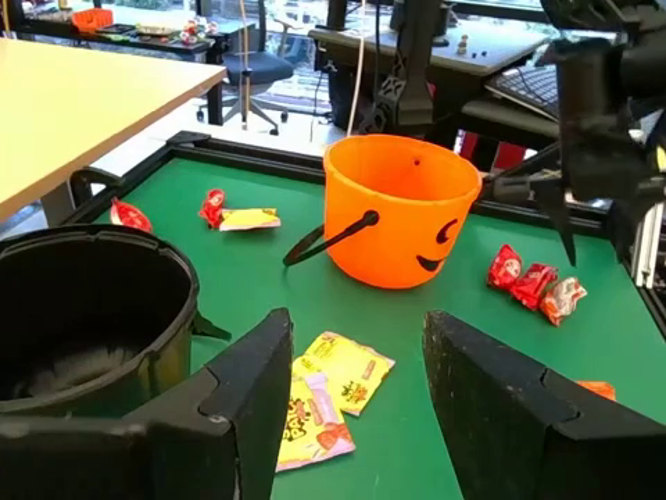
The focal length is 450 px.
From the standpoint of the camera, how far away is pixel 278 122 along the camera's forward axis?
3.202m

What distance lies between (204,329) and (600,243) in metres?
0.587

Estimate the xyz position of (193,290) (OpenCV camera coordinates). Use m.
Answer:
(-0.095, 0.028, 0.301)

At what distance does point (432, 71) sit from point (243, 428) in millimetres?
1042

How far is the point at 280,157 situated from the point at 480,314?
438mm

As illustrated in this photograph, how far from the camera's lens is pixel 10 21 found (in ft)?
6.102

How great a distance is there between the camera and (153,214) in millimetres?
609

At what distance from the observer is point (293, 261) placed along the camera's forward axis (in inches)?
21.24

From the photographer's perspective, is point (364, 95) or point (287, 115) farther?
point (287, 115)

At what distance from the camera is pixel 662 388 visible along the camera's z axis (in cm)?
46.6

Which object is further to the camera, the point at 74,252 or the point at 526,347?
the point at 526,347

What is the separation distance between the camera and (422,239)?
0.474 meters

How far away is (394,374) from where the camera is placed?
434 millimetres

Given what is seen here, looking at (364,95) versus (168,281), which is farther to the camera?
(364,95)

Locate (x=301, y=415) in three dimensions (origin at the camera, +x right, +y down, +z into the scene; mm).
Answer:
(-27, 140, 377)

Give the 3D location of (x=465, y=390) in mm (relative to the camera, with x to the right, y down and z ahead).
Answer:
(24, 25, 82)

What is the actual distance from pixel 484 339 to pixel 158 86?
43.05 inches

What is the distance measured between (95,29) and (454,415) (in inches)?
88.84

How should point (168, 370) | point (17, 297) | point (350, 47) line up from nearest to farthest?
1. point (168, 370)
2. point (17, 297)
3. point (350, 47)

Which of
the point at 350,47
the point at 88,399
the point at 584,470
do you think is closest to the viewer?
the point at 584,470

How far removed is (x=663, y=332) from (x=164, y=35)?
6.527 feet

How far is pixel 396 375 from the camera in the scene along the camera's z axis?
0.433m

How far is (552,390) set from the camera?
0.067 meters
